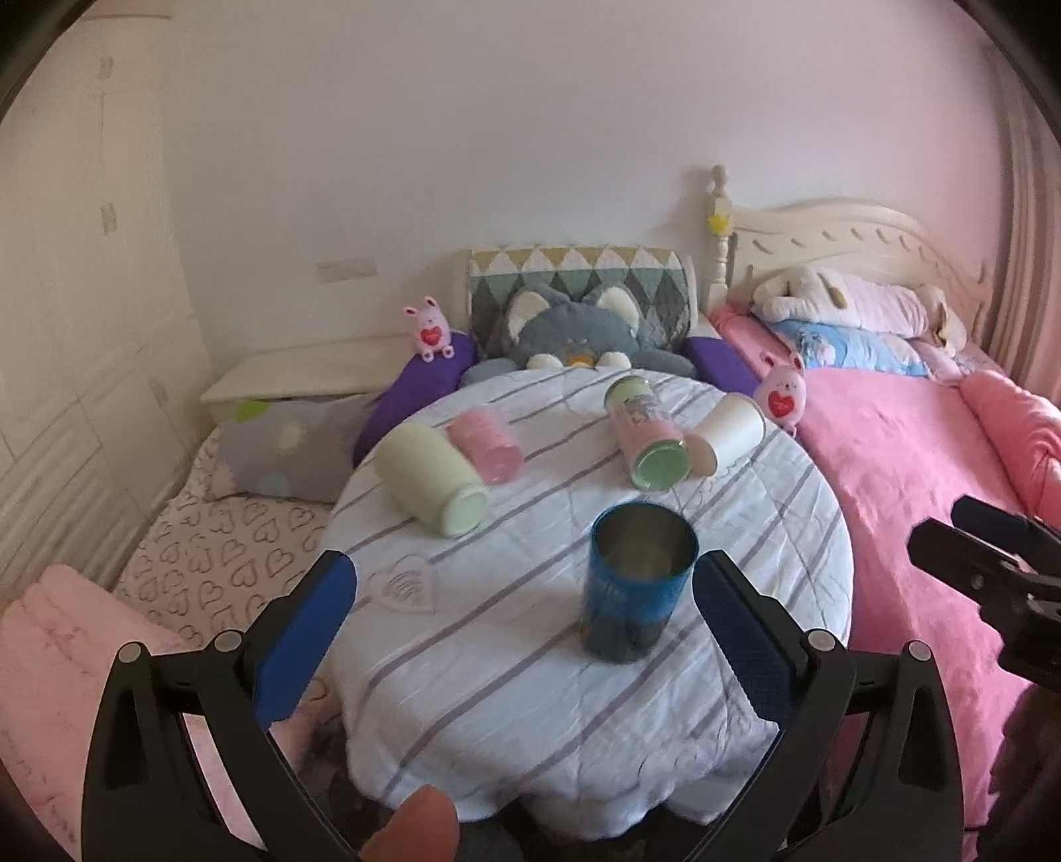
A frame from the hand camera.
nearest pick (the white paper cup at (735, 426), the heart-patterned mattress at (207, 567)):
the white paper cup
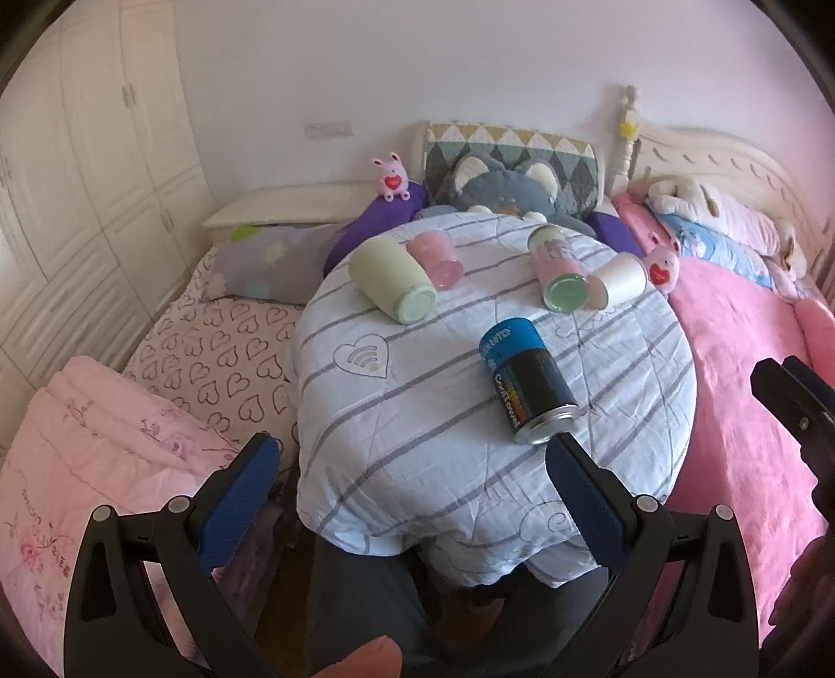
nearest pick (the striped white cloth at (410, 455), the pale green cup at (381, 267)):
the striped white cloth
